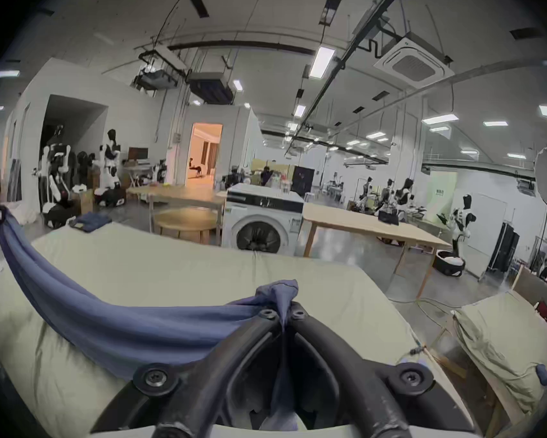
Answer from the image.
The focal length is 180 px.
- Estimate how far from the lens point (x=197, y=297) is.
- ~0.567 m
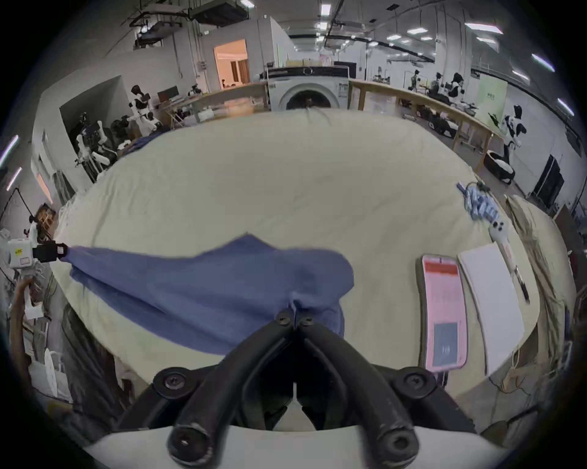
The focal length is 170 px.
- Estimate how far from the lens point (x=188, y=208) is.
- ~0.302 m
